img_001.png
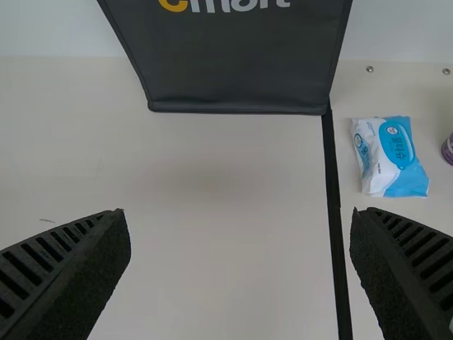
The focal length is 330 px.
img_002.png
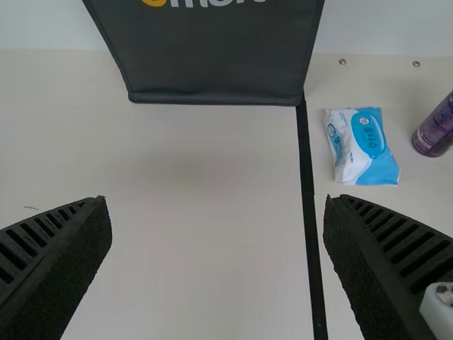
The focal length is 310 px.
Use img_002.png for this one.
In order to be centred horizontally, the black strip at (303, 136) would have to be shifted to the left.
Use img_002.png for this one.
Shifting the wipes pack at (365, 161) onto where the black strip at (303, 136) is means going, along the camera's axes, 7.0 centimeters left, 4.6 centimeters up and 7.8 centimeters forward.
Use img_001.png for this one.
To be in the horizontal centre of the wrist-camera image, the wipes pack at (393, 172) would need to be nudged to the left.
